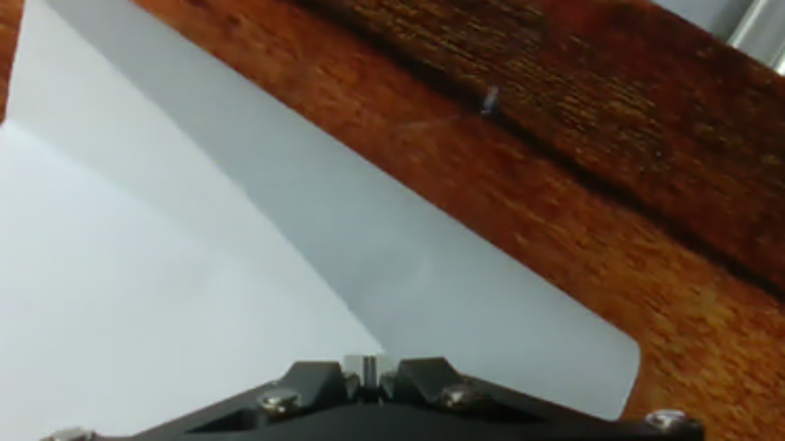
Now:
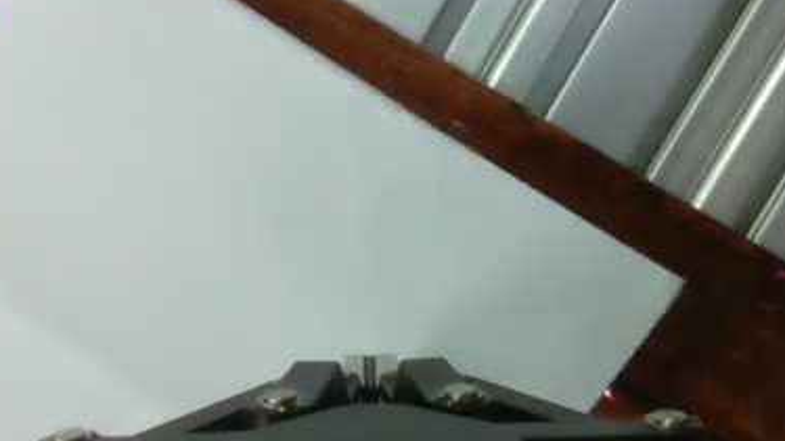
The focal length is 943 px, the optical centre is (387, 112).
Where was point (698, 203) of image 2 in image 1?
[781, 70]
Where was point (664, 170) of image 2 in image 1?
[748, 38]
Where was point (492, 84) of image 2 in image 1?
out of view
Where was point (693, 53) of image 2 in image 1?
out of view
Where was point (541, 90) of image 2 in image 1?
out of view
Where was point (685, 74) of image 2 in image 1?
out of view
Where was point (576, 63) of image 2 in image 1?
out of view
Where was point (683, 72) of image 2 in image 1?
out of view
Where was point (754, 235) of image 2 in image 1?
out of view
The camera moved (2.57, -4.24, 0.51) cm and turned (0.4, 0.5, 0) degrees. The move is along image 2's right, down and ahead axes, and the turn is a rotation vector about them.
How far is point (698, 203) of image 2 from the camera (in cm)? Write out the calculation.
Same point in image 1: (781, 70)
Lens distortion: small
Corrected for the turn = (781, 70) rotated by (-0.4, -0.5, 0) degrees = (771, 77)
Shift in y = 77 - 203 = -126 px
Pixels from centre = 77 - 112 = -35 px
Depth = (focal length * move down - pixels from centre * move ahead) / shift = (943 * (-4.24) - (-35) * 0.51) / (-126) = (-3998.32 - (-17.85)) / (-126) = -3980.47 / (-126) = 31.6 cm
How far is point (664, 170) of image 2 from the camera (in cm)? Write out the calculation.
Same point in image 1: (748, 38)
Lens distortion: small
Corrected for the turn = (748, 38) rotated by (-0.4, -0.5, 0) degrees = (738, 45)
Shift in y = 45 - 170 = -125 px
Pixels from centre = 45 - 112 = -67 px
Depth = (focal length * move down - pixels from centre * move ahead) / shift = (943 * (-4.24) - (-67) * 0.51) / (-125) = (-3998.32 - (-34.17)) / (-125) = -3964.15 / (-125) = 31.7 cm
